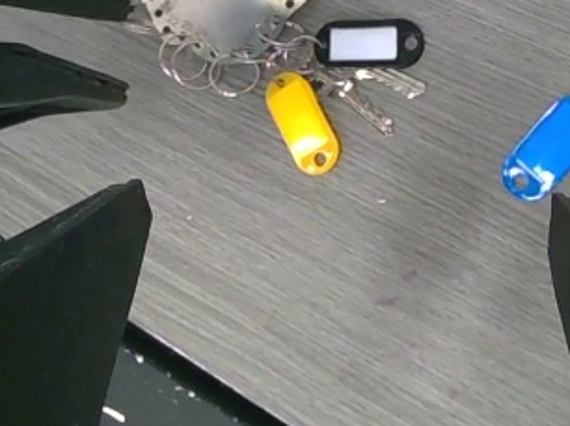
If a strip of tape covers one side edge of the picture far enough to hide the blue tag at <554, 146> but not the yellow tag at <302, 125>, which edge is it on: right or left?
1. right
2. left
Answer: 1.
If air were blown at the blue tag at <554, 146> from the photo's middle outward, which way would the blue tag at <554, 146> be pushed, right or left?
1. left
2. right
Answer: 2.
